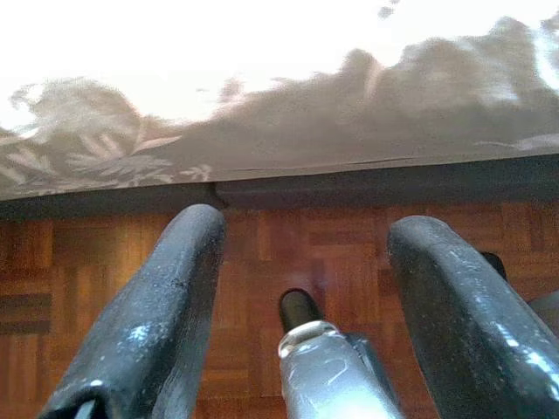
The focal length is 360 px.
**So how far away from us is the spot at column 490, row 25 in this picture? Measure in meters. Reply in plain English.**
Looks like 0.237m.

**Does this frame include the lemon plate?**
no

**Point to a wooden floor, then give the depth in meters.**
column 261, row 254, 0.726m

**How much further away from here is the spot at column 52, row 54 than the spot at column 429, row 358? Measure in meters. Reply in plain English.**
by 0.190m

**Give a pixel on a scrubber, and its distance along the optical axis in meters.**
I can't answer that: there isn't a scrubber in the photo.

